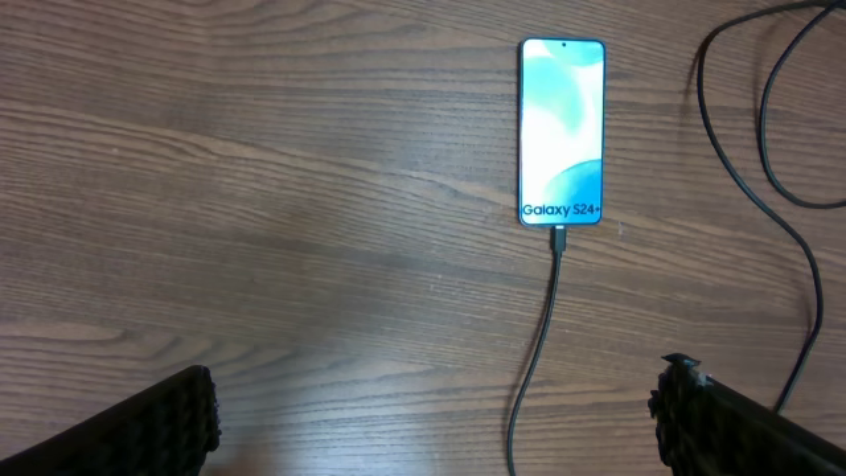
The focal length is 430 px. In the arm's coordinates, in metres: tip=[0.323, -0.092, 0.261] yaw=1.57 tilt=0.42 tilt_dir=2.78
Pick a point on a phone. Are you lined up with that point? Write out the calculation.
Phone: at (562, 61)
Going straight down, the gripper lands at: (371, 259)
Error right in the image ≈ 0.159 m
Error up in the image ≈ 0.168 m
Image right, in the arm's axes = (cos(yaw), sin(yaw)) = (cos(1.57), sin(1.57)) = (0.001, 1.000)
Image up, in the arm's axes = (-sin(yaw), cos(yaw)) = (-1.000, 0.001)
Move = error right * image right + error up * image up = 0.159 * (0.001, 1.000) + 0.168 * (-1.000, 0.001) = (-0.168, 0.159) m
Goal = tip + move = (0.323, -0.092) + (-0.168, 0.159) = (0.155, 0.067) m
Distance to move = sqrt((-0.168)^2 + 0.159^2) = 0.231 m
Lined up (within 0.02 m)? 0.231 >= 0.02, so no
